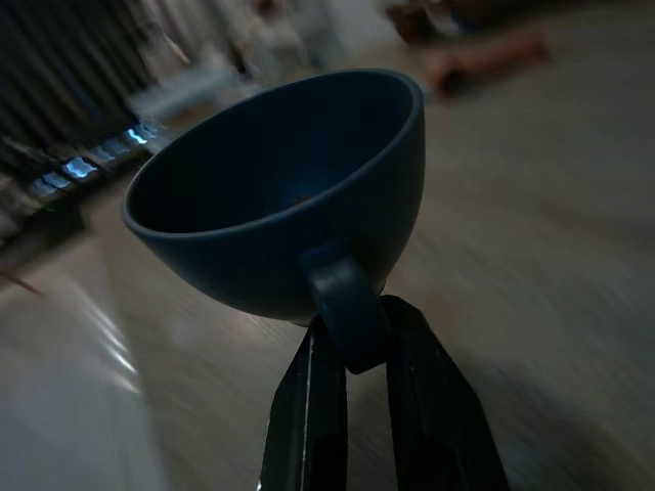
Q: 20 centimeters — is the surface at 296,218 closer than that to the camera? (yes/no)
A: Yes.
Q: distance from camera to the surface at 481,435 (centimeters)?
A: 6.8 centimeters.
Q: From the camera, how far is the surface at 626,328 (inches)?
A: 6.0 inches.
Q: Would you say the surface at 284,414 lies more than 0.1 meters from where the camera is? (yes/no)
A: No.
